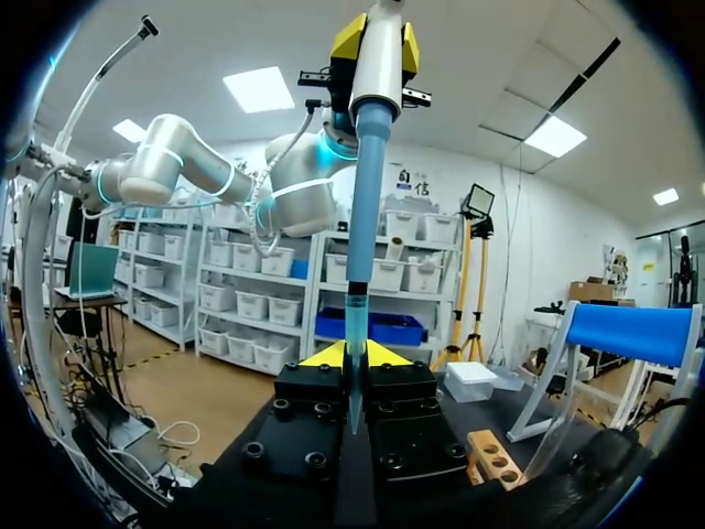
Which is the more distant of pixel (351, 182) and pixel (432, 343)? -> pixel (351, 182)
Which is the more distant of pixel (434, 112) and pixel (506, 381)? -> pixel (434, 112)
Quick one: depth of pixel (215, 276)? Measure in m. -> 2.37
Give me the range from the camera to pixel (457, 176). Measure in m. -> 2.41
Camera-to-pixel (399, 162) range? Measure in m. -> 2.45
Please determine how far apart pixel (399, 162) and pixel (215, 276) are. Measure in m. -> 2.50
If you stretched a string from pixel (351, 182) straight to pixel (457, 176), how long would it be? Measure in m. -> 1.23
